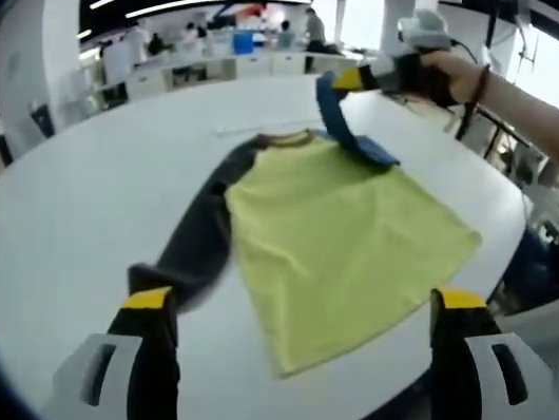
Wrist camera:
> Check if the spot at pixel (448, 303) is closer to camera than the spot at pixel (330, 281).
yep
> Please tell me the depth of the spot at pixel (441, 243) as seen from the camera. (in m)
0.272 metres
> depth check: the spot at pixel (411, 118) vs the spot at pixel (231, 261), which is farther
the spot at pixel (411, 118)
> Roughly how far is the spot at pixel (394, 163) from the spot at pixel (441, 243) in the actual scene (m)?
0.203 metres
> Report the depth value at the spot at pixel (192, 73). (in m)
3.639 metres
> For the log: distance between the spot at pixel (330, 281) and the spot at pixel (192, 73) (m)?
4.752 metres
